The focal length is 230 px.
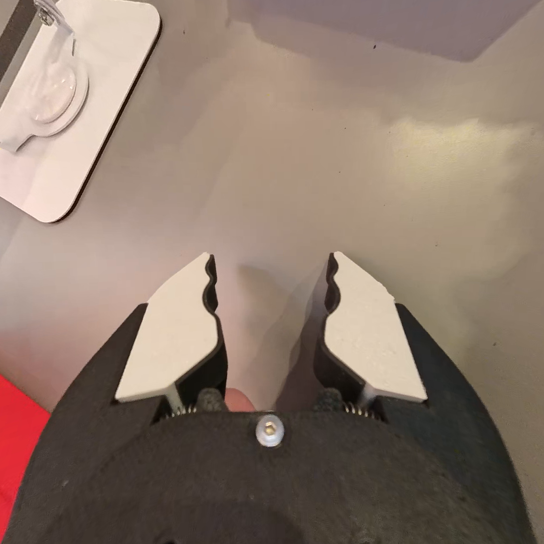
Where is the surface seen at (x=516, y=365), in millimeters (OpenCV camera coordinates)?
(122, 47, 114)

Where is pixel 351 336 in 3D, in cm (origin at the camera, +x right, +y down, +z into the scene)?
(2.6, 2.1, 7.5)

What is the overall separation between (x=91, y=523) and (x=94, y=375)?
0.04 m

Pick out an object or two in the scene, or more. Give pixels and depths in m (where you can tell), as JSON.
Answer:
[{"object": "clear suction mount", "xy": [54, 88]}, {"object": "white rounded board", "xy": [97, 97], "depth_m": 0.215}]

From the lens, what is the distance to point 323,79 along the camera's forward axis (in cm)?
16.2

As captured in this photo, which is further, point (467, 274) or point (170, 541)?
point (467, 274)

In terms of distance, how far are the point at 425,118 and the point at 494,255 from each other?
91 millimetres

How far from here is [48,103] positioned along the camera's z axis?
22.0cm

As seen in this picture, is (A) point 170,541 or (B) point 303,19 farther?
(B) point 303,19

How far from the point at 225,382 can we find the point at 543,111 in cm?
24.2

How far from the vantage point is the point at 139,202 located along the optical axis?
19.1 cm

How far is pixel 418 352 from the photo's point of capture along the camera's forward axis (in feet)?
0.23

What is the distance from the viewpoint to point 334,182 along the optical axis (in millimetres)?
150

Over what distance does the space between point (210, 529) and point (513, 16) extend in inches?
10.43

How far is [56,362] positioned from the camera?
190 mm

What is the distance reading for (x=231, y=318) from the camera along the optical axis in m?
0.16

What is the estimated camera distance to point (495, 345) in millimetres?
117

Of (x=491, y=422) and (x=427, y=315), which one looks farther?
(x=427, y=315)
